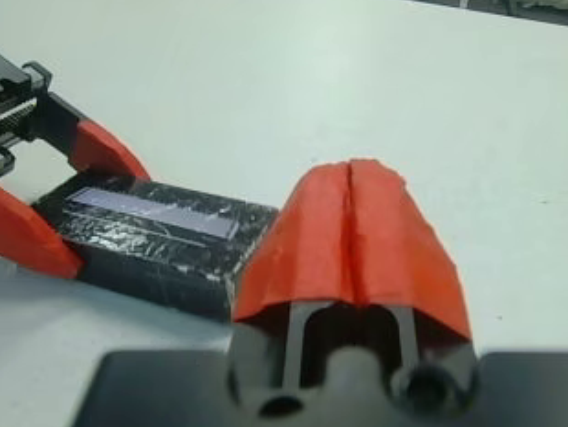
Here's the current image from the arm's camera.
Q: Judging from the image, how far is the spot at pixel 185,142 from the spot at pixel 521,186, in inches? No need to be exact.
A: 9 in
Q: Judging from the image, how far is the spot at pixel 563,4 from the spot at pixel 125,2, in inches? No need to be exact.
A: 124 in
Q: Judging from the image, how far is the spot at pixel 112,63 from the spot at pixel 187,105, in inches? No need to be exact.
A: 4 in
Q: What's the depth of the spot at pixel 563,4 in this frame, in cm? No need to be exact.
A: 302 cm
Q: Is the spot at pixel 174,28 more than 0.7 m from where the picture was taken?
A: no
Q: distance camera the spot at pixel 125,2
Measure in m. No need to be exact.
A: 0.62 m
